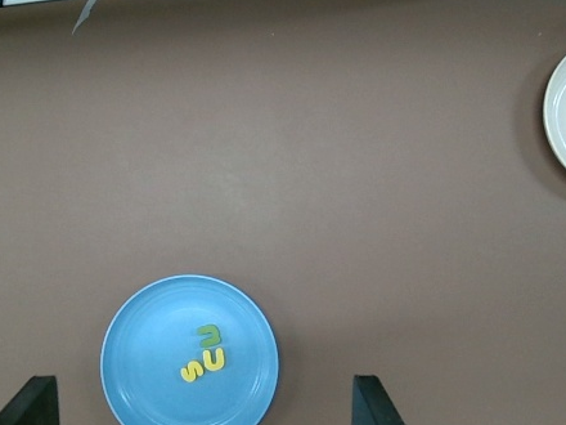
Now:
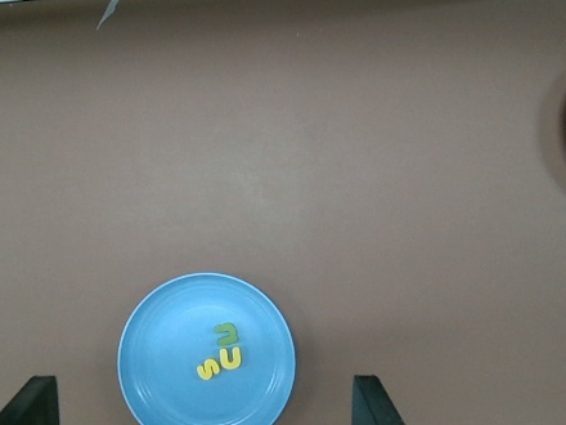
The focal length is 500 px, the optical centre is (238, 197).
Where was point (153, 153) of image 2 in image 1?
[132, 157]
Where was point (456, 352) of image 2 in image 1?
[438, 346]
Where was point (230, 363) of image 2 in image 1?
[214, 365]
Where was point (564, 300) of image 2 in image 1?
[544, 292]
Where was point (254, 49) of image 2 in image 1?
[229, 50]
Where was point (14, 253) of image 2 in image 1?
out of view
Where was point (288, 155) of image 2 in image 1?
[267, 155]
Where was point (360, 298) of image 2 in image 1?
[342, 295]
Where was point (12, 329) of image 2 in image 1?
out of view
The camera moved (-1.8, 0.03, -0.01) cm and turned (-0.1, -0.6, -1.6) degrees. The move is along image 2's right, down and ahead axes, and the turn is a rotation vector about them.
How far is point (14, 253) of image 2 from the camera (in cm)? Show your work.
Match in image 1: out of view, so can't triangulate
Depth by eye ~ 59.8 cm
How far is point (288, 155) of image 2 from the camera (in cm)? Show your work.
Match in image 1: (267, 155)
Lens distortion: small
Without the rotation = (267, 155) rotated by (0.1, 0.6, 1.6) degrees = (273, 155)
Disparity in x = 273 - 288 = -15 px
Pixels from centre = 273 - 238 = 35 px
Depth = (focal length * move right - pixels from centre * move ahead) / disparity = (500 * (-1.8) - 35 * (-0.01)) / (-15) = (-900 - (-0.35)) / (-15) = -899.65 / (-15) = 60.0 cm
